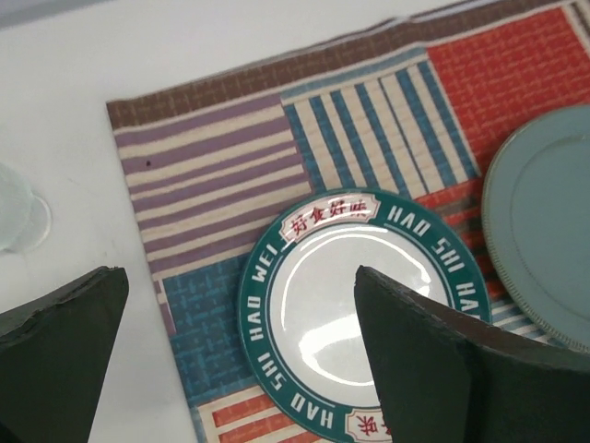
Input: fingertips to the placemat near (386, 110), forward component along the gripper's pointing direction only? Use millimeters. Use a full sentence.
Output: The approach-axis offset between the TCP and the placemat near (386, 110) is 244 millimeters.
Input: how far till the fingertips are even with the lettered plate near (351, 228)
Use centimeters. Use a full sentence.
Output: In the gripper's forward direction, the gap from the tips to the lettered plate near (351, 228) measures 13.6 centimeters.
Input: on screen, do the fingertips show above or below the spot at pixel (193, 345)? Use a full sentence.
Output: In the picture, the fingertips are above the spot at pixel (193, 345).
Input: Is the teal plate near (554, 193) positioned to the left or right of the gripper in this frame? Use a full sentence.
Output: Relative to the gripper, the teal plate near (554, 193) is on the right.
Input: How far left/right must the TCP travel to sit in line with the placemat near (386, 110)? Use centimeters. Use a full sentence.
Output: Measured left/right from the fingertips, the placemat near (386, 110) sits 13.8 centimeters right.
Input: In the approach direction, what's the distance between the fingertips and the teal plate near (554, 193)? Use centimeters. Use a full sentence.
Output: Depth-wise, along the approach, the teal plate near (554, 193) lies in front of the fingers by 16.5 centimeters.
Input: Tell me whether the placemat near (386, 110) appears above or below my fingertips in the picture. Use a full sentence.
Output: In the picture, the placemat near (386, 110) is above the fingertips.
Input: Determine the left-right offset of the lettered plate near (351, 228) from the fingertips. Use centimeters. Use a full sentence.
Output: I need to move sideways to line up with the lettered plate near (351, 228), and the move is 9.6 centimeters right.
